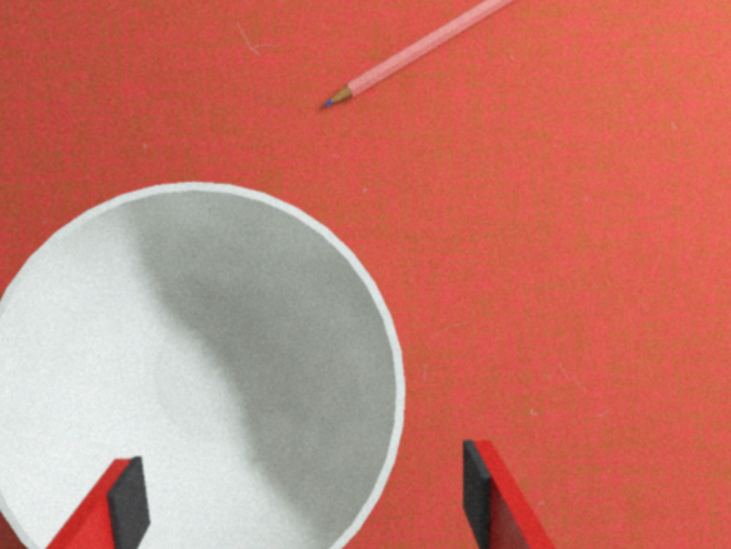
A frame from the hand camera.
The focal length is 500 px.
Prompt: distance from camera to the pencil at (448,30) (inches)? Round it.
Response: The pencil at (448,30) sits about 10in away.

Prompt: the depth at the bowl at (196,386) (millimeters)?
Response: Looks like 233mm.

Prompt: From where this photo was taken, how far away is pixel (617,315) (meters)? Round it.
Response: Maybe 0.26m.

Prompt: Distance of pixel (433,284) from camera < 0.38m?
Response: Yes.

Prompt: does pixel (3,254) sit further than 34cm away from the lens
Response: No.

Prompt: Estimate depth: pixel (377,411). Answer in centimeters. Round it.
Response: Roughly 20cm from the viewpoint.

